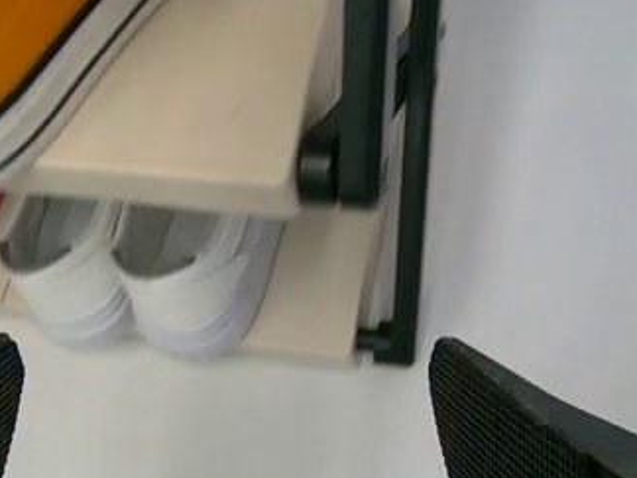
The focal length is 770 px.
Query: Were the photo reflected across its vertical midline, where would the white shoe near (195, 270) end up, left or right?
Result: Right.
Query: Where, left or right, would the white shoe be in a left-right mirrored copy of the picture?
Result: Right.
